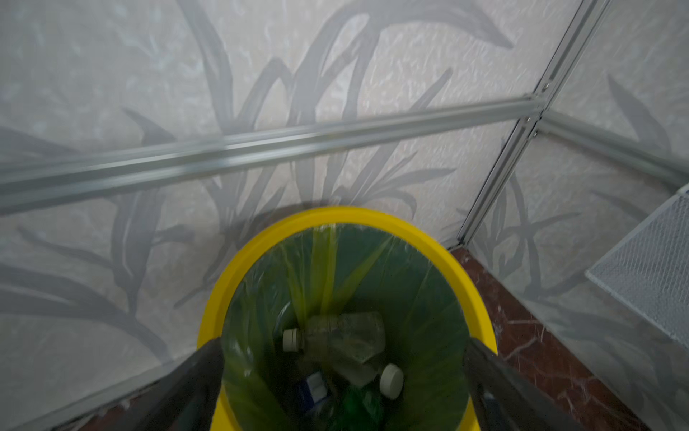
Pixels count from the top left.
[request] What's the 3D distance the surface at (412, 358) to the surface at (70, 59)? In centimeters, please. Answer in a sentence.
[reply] It comes to 47.9 centimetres.
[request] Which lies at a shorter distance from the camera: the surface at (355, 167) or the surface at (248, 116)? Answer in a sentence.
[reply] The surface at (248, 116) is the nearer one.
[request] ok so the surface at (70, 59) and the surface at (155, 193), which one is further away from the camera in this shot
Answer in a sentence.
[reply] It would be the surface at (155, 193).
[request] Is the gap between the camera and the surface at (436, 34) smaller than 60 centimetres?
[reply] Yes
